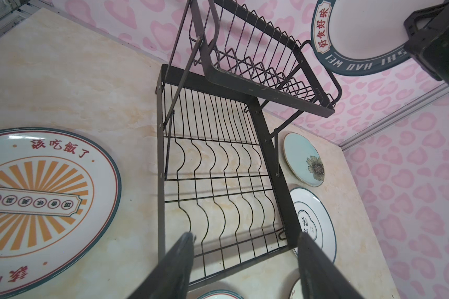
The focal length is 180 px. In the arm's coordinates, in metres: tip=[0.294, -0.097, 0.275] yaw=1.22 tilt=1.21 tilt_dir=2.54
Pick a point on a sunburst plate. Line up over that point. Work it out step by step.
Sunburst plate: pixel (48, 192)
Where the gripper would land: (150, 273)
Gap right in the image ≈ -0.162 m
Gap up in the image ≈ 0.083 m
Image right, in the arm's axes = (cos(yaw), sin(yaw)) = (cos(1.22), sin(1.22)) = (0.344, 0.939)
Image up, in the arm's axes = (-sin(yaw), cos(yaw)) = (-0.939, 0.344)
Move = gap right × image right + gap up × image up = -0.162 × (0.344, 0.939) + 0.083 × (-0.939, 0.344) = (-0.134, -0.124) m
New position = tip + move = (0.294, -0.097) + (-0.134, -0.124) = (0.160, -0.221) m
Distance to move = √((-0.134)² + (-0.124)²) = 0.183 m
Lined up already (within 0.02 m)? 0.183 ≥ 0.02, so no
